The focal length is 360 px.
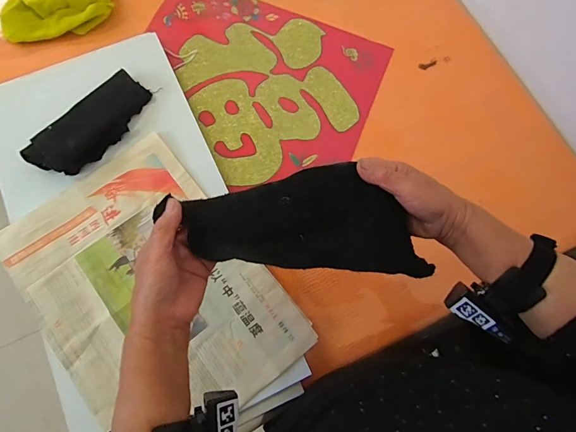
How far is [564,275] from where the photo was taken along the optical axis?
318 millimetres

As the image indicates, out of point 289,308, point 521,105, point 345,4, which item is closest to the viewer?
point 289,308

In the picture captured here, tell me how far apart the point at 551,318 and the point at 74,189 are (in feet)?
1.953

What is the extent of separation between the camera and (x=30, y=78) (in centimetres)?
56.6

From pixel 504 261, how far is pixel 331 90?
397 millimetres

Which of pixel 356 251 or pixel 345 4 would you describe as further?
pixel 345 4

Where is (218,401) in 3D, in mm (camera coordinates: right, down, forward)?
(-62, 164, 321)

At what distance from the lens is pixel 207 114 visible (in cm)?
59.1

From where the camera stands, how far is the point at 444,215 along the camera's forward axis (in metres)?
0.341

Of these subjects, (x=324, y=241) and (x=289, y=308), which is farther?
(x=289, y=308)

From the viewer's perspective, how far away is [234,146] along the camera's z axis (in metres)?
0.578

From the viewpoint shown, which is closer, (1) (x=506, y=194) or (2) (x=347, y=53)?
(2) (x=347, y=53)

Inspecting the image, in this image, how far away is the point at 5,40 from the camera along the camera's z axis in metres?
0.604

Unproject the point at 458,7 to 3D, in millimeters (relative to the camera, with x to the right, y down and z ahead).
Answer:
(316, -385, 670)

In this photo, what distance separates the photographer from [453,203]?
1.119 feet

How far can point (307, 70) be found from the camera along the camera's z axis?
0.628 meters

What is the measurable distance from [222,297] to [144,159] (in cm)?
23.7

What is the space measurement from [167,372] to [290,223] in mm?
163

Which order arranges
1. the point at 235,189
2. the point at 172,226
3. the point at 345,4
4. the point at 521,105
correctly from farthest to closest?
the point at 345,4
the point at 521,105
the point at 235,189
the point at 172,226

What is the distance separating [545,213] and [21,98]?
90.6 centimetres

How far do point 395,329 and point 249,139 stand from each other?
362 mm

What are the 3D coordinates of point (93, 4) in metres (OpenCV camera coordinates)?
(-0.330, -0.359, 0.615)

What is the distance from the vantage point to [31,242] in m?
0.508
